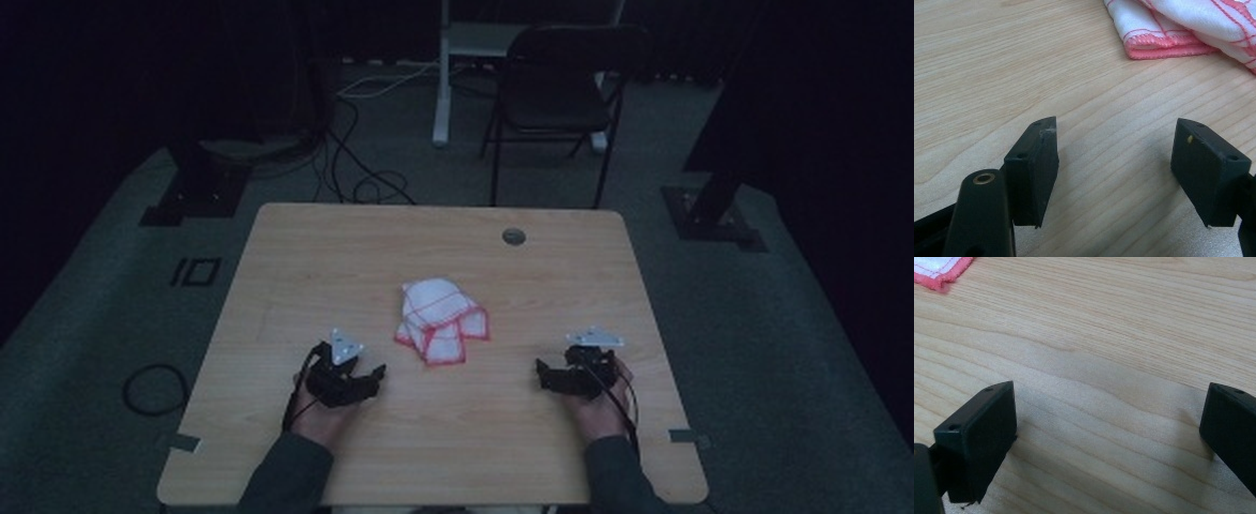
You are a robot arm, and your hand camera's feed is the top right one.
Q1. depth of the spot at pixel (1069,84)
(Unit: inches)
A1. It's 5.1in away.

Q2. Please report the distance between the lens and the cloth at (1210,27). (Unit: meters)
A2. It's roughly 0.121m from the lens.

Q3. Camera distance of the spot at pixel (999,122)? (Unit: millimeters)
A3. 118mm or so.

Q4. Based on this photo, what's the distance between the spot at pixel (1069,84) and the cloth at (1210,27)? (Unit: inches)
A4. It's about 3.2in.

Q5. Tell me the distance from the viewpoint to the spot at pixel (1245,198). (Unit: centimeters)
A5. The depth is 6.3cm.

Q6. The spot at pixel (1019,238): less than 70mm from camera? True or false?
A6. False

